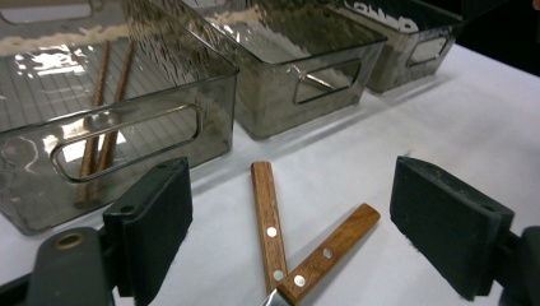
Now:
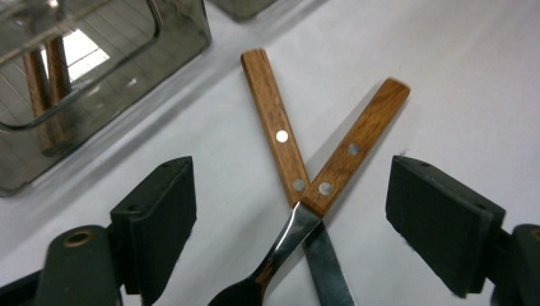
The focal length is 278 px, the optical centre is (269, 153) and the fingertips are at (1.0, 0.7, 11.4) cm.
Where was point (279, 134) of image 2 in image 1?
[269, 230]
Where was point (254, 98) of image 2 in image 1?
[254, 197]
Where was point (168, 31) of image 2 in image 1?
[202, 136]
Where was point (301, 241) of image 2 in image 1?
out of view
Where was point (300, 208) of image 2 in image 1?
[276, 294]
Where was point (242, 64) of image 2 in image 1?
[251, 170]
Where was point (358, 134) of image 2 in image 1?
[333, 242]
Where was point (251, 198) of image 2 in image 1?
[235, 280]
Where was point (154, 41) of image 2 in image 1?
[190, 141]
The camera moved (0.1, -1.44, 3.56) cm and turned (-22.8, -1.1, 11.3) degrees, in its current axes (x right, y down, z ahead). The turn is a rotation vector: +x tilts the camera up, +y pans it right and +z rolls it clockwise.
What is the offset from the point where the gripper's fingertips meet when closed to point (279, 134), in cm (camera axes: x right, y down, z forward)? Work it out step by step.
In image 1: (269, 230)
Lens distortion: small
With the camera's turn undone = (269, 230) rotated by (22.8, 1.1, -11.3) degrees = (278, 116)
Disparity in y = 116 − 134 = -18 px
Pixels from centre = 116 − 153 = -37 px
Depth = (focal length × move down − pixels from centre × move ahead) / disparity = (278 × (-1.44) − (-37) × 3.56) / (-18) = (-400.32 − (-131.72)) / (-18) = -268.6 / (-18) = 14.9 cm
Right of the camera = (x − centre x) × depth / focal length = (279 − 269) × 14.9 / 278 = 0.5 cm
Down from the camera = (y − centre y) × depth / focal length = (134 − 153) × 14.9 / 278 = -1.0 cm
Offset = (right, down, depth) − fingertips = (0.5, -1.0, 14.9) − (1.0, 0.7, 11.4) = (-0.5, -1.7, 3.5) cm
Would closing now pinch that exact spot? no
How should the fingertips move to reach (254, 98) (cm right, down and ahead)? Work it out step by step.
In image 1: (254, 197)
Lens distortion: small
With the camera's turn undone = (254, 197) rotated by (22.8, 1.1, -11.3) degrees = (257, 87)
Disparity in y = 87 − 98 = -11 px
Pixels from centre = 87 − 153 = -66 px
Depth = (focal length × move down − pixels from centre × move ahead) / disparity = (278 × (-1.44) − (-66) × 3.56) / (-11) = (-400.32 − (-234.96)) / (-11) = -165.36 / (-11) = 15.0 cm
Right of the camera = (x − centre x) × depth / focal length = (254 − 269) × 15.0 / 278 = -0.8 cm
Down from the camera = (y − centre y) × depth / focal length = (98 − 153) × 15.0 / 278 = -3.0 cm
Offset = (right, down, depth) − fingertips = (-0.8, -3.0, 15.0) − (1.0, 0.7, 11.4) = (-1.8, -3.7, 3.6) cm
Would closing now pinch that exact spot? no
